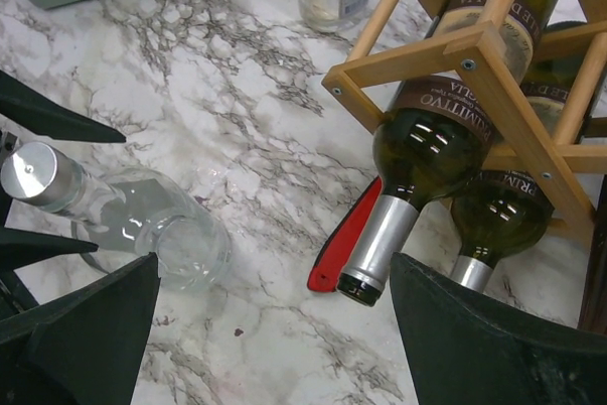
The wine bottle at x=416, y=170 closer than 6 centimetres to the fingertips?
No
